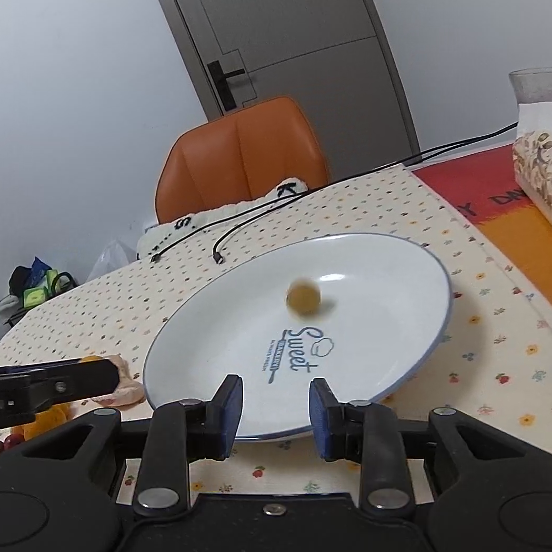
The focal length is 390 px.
1. Any idea how far the white plate at (384, 315) is from the brownish round fruit at (302, 296) (cm)? Reply in plain English.
Best guess: 6.4 centimetres.
2. Do you know how wide the brownish round fruit at (302, 296) is (cm)? Reply in plain English.
Probably around 2.6 centimetres.
